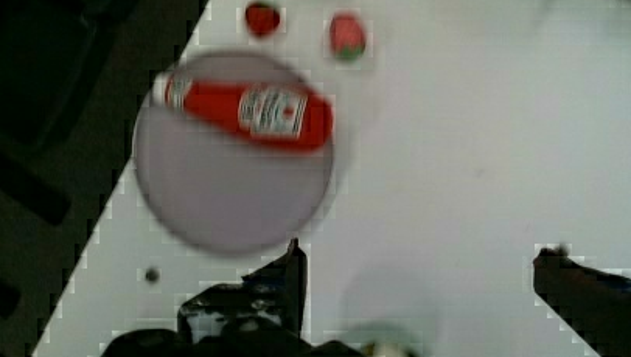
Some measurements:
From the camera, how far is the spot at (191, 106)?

I'd estimate 54.7 cm.

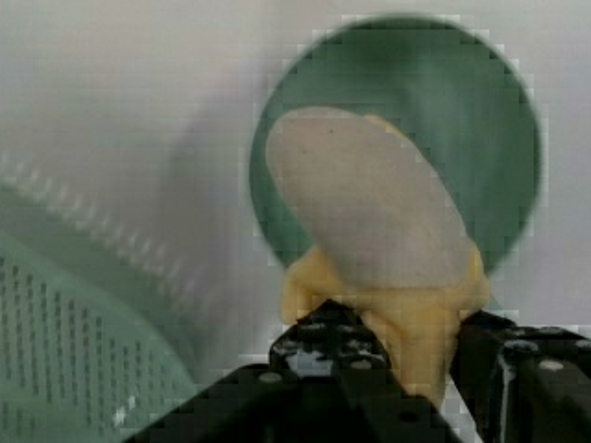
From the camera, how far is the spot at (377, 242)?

I'd estimate 15.6 cm.

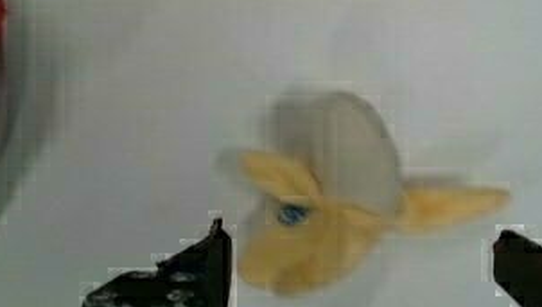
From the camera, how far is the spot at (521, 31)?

I'd estimate 27.8 cm.

